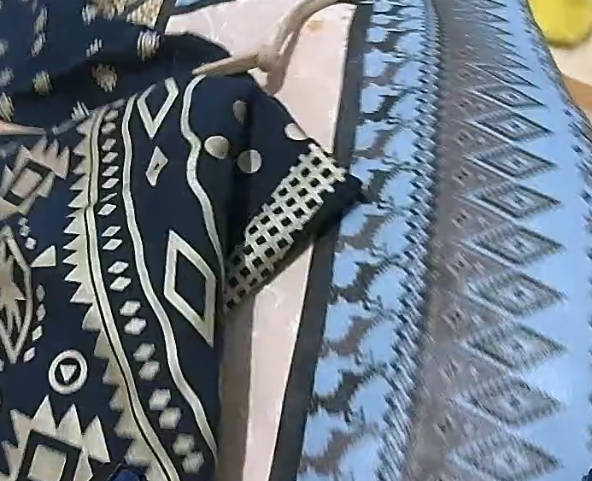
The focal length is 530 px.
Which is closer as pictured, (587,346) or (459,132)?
(587,346)

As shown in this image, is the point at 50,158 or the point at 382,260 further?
the point at 50,158

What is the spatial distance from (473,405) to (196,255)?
0.08m

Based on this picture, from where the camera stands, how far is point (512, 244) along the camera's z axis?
13.7 centimetres

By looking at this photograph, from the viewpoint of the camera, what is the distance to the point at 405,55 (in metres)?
0.18

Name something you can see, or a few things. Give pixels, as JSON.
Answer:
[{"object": "light-blue band", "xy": [466, 282]}]

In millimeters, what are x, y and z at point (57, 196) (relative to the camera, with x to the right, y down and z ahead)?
(-76, -16, 155)

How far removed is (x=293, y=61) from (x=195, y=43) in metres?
0.04

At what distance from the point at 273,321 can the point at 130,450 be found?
0.06m

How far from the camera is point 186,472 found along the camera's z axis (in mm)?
109

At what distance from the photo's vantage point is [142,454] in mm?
109

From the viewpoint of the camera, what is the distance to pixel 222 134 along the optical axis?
0.15 metres

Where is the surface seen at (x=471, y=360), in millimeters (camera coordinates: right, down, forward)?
(44, 30, 124)

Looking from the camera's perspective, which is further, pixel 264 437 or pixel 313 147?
pixel 313 147

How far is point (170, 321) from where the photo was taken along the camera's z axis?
0.12 meters

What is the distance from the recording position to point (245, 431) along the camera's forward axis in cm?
13.1

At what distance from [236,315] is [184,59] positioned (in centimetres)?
10.3

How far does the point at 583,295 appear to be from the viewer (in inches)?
4.88
